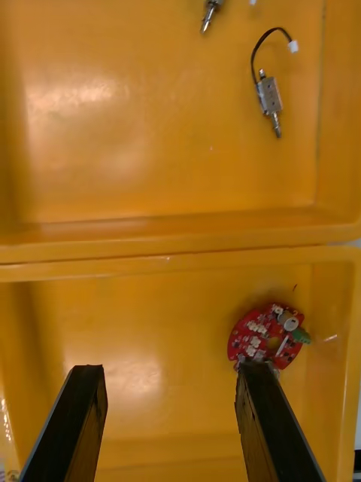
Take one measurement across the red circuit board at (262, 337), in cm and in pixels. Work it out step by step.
True size ≈ 8.8 cm
Endpoints: (229, 337), (310, 337)
Size in the image = 310 − 229 = 81 px
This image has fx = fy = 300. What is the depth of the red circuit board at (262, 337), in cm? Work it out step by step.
Distance = focal length × true size ÷ size in the image = 300 × 8.8 ÷ 81 = 32.6 cm
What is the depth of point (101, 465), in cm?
35.8
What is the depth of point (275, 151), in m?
0.287
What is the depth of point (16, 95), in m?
0.265
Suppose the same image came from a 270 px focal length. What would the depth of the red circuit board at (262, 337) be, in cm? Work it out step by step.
Distance = focal length × true size ÷ size in the image = 270 × 8.8 ÷ 81 = 29.3 cm
